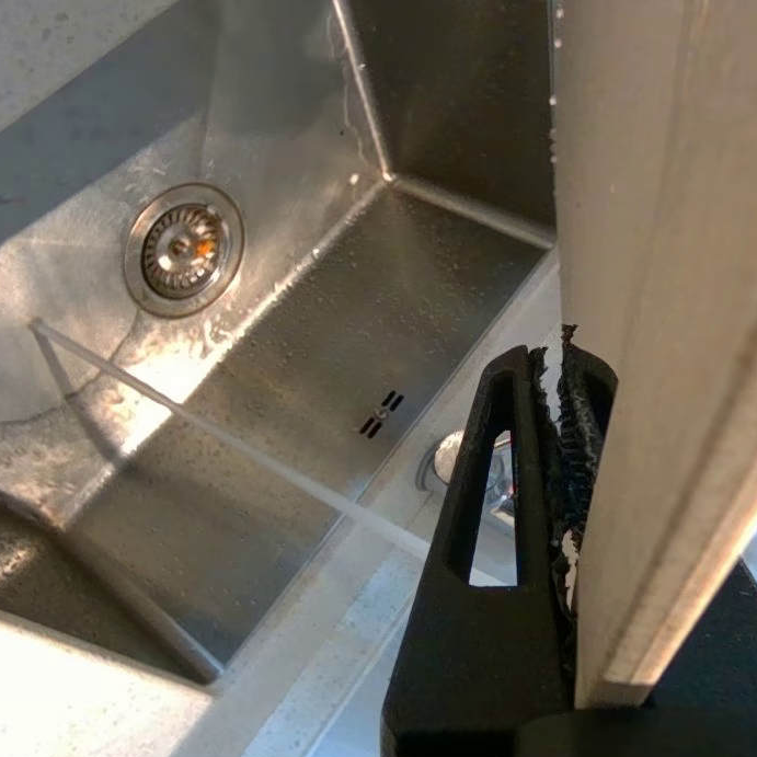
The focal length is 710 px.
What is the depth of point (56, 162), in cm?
46.6
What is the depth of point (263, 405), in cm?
64.6
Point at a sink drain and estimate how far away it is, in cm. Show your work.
Location: (186, 231)
Endpoints: (184, 185), (184, 314)
Apparent span = 314 - 185 = 129 px
Actual span ~ 11.1 cm
Depth = focal length * actual span / apparent span = 710 * 11.1 / 129 = 61.1 cm
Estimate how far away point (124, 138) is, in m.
0.50
